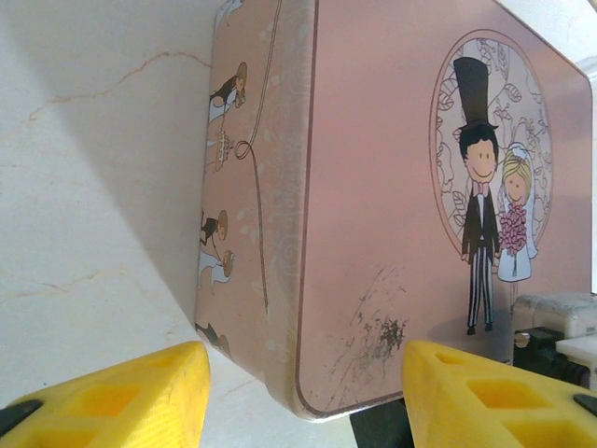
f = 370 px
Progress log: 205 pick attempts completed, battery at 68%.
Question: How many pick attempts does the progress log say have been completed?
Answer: 205 pick attempts

Question: Range to the pink box located at <392, 187> in centimeters?
Answer: 13.2 centimeters

Question: nearer the camera? pixel <501, 357> or pixel <184, 423>
Answer: Pixel <184, 423>

Question: depth from camera for pixel <516, 175>
[centimeters]
Answer: 18.4 centimeters

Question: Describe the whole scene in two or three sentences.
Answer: A pink box decorated with a cartoon bride and groom sits on a pale surface with faint brownish veins. The groom wears a tall black top hat and the bride holds a pink bouquet, and the lid has a dark scuffed patch. Two yellow gripper fingers reach in from the bottom, and a white and black object is partly visible at the lower right.

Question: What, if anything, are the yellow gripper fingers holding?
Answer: Nothing visible between them

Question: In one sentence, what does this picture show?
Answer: It shows a robot gripper's yellow fingers near a pink wedding-themed box on a light veined surface.

